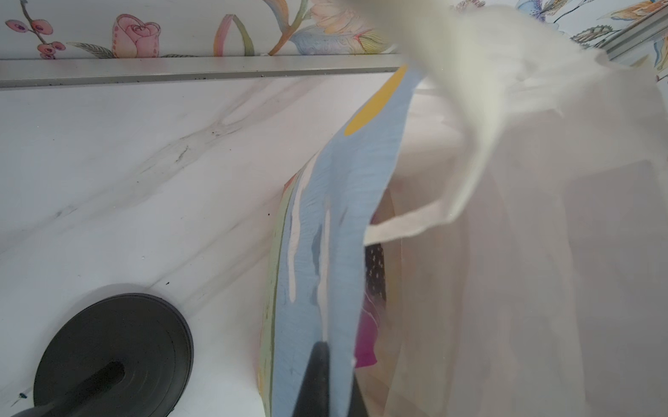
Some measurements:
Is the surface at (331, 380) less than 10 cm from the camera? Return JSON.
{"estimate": true}
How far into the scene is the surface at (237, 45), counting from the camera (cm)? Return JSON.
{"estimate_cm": 35.9}
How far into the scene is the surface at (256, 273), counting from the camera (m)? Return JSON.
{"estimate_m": 0.308}
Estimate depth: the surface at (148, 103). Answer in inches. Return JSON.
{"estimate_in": 12.0}
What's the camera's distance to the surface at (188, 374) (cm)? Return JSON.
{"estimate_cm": 26.8}
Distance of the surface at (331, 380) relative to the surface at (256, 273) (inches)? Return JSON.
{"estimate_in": 9.7}
